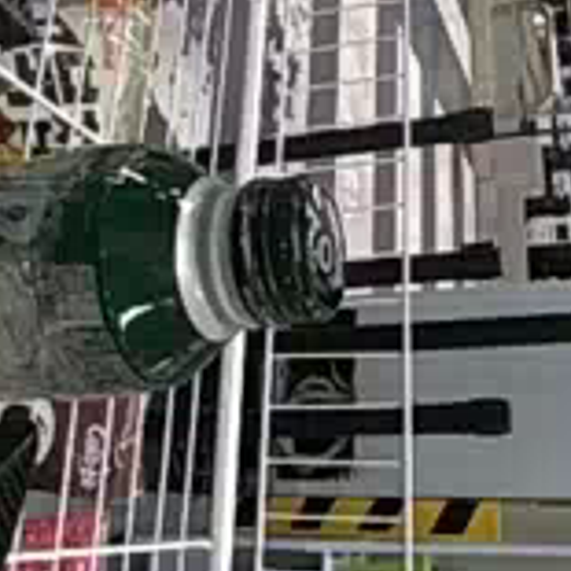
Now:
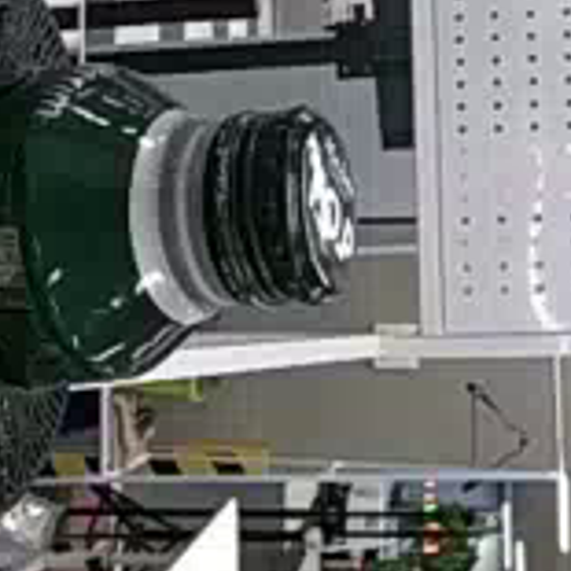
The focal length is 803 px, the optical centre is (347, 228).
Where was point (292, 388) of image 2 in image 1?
out of view
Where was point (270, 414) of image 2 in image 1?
out of view
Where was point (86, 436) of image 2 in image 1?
out of view
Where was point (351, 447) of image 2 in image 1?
out of view
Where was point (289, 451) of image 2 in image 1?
out of view
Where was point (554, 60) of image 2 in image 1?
out of view
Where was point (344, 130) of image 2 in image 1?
out of view
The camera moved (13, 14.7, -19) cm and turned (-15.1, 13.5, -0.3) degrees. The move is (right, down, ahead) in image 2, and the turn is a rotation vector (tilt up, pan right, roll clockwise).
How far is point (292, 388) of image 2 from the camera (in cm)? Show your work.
In image 1: out of view, so can't triangulate
Estimated depth ~ 218.6 cm
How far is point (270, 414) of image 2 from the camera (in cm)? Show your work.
In image 1: out of view, so can't triangulate
Estimated depth ~ 218.5 cm
